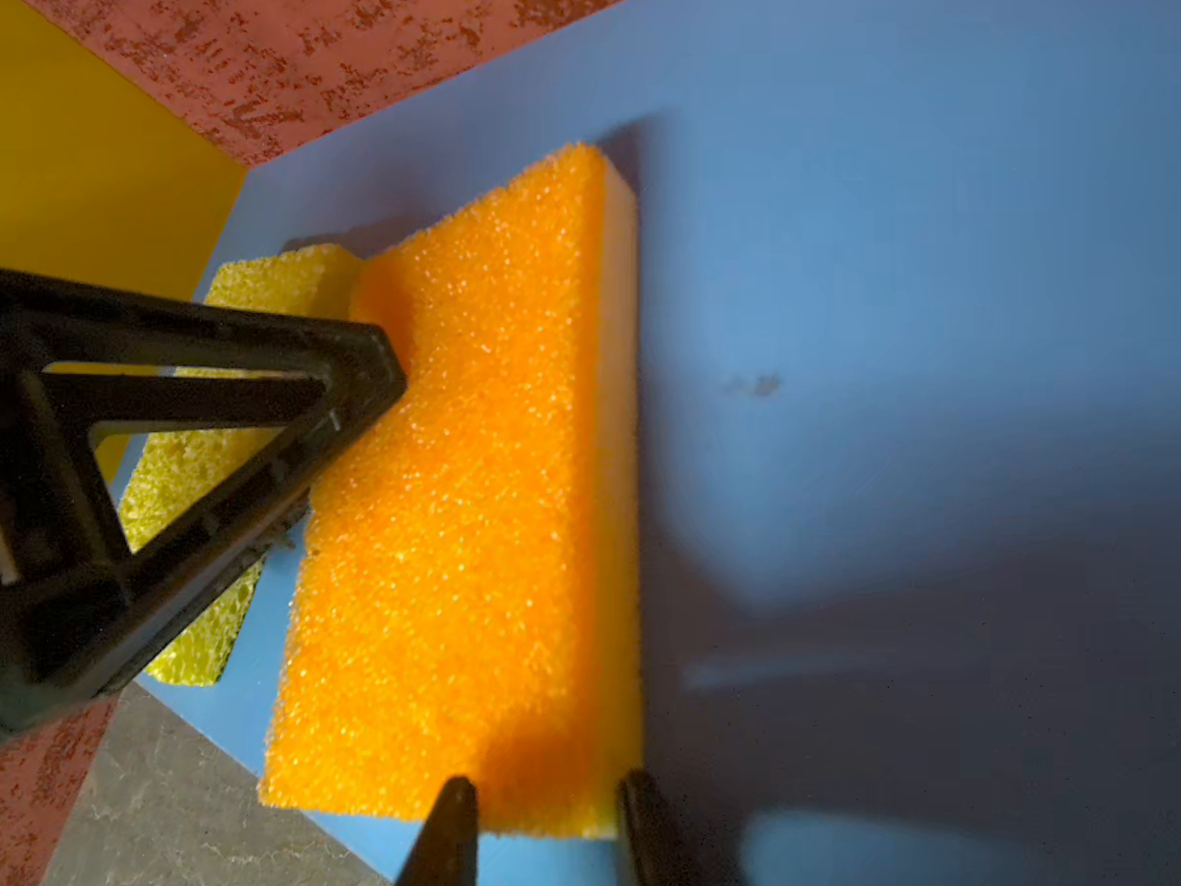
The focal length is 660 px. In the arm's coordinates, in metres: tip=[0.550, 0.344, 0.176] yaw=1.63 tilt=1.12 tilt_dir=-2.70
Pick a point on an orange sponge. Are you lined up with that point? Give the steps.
Orange sponge: at (462, 634)
Spot straight below the gripper: (540, 821)
Gap right in the picture ≈ -0.010 m
Gap up in the picture ≈ 0.025 m
Picture right, in the arm's axes = (cos(yaw), sin(yaw)) = (cos(1.63), sin(1.63)) = (-0.059, 0.998)
Picture up, in the arm's axes = (-sin(yaw), cos(yaw)) = (-0.998, -0.059)
Move = gap right × picture right + gap up × picture up = -0.010 × (-0.059, 0.998) + 0.025 × (-0.998, -0.059) = (-0.024, -0.011) m
New position = tip + move = (0.550, 0.344) + (-0.024, -0.011) = (0.526, 0.333) m
Length of the move = √((-0.024)² + (-0.011)²) = 0.026 m
Lined up (within 0.02 m)? 0.026 ≥ 0.02, so no
